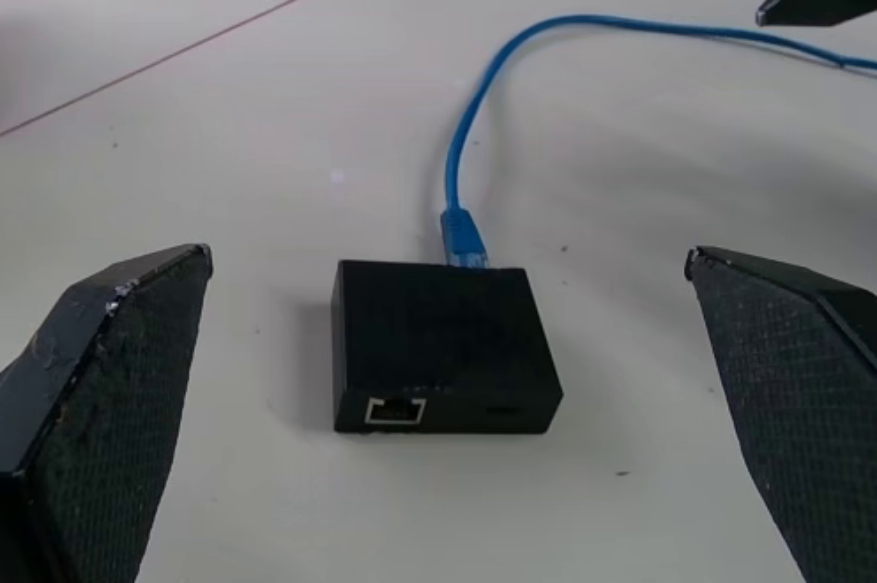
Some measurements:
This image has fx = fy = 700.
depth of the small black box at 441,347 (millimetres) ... 167
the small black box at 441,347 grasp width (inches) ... 2
